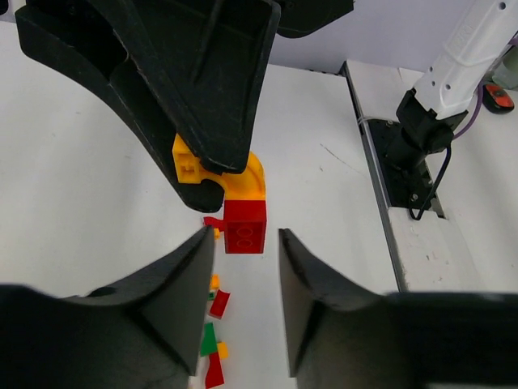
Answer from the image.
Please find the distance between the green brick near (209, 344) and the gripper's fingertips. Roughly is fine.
Measured from the fingertips, the green brick near (209, 344) is 25 centimeters away.
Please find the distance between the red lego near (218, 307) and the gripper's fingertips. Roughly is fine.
Measured from the fingertips, the red lego near (218, 307) is 25 centimeters away.
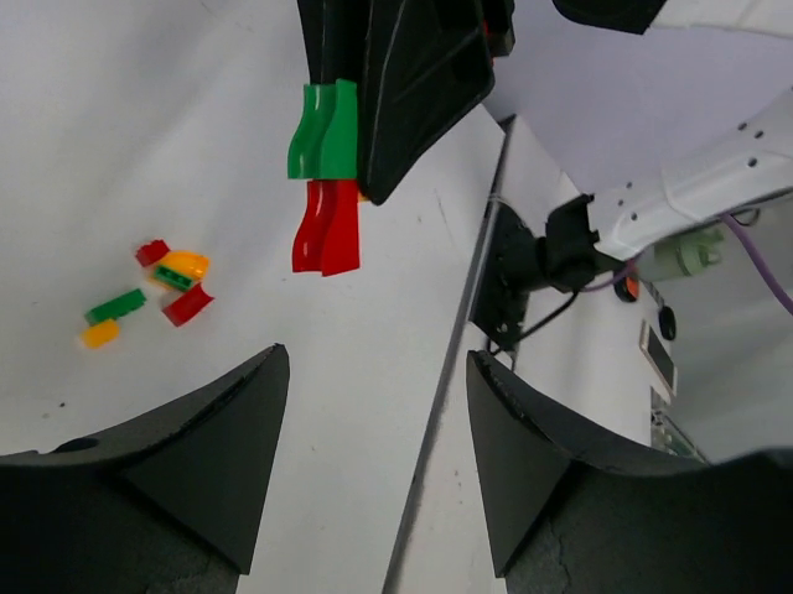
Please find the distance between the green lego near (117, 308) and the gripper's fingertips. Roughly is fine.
Measured from the fingertips, the green lego near (117, 308) is 22 centimeters away.
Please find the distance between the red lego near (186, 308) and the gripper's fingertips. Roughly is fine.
Measured from the fingertips, the red lego near (186, 308) is 22 centimeters away.
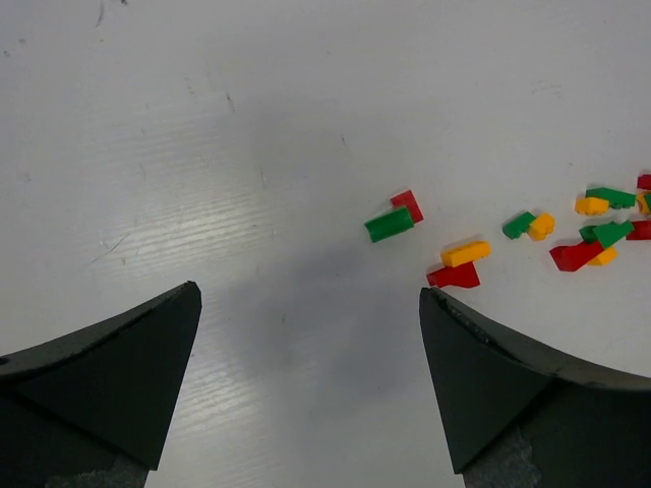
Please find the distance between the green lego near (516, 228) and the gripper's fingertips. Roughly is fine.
Measured from the fingertips, the green lego near (516, 228) is 22 centimeters away.
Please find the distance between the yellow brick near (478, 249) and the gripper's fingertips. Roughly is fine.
Measured from the fingertips, the yellow brick near (478, 249) is 19 centimeters away.
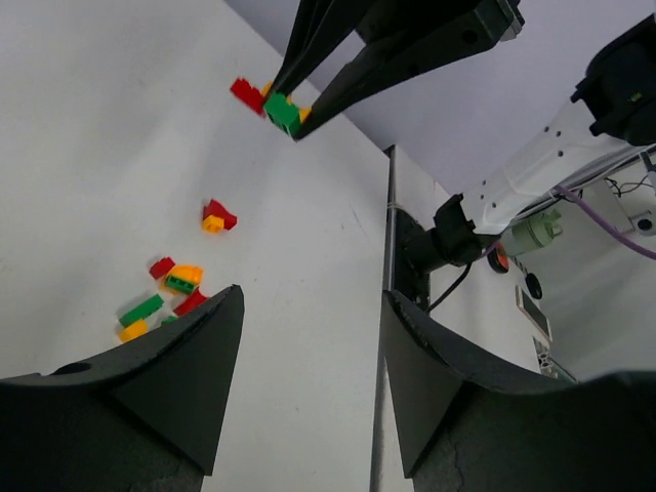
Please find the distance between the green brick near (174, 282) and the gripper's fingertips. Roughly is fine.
Measured from the fingertips, the green brick near (174, 282) is 23 centimeters away.
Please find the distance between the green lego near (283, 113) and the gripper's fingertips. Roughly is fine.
Measured from the fingertips, the green lego near (283, 113) is 12 centimeters away.
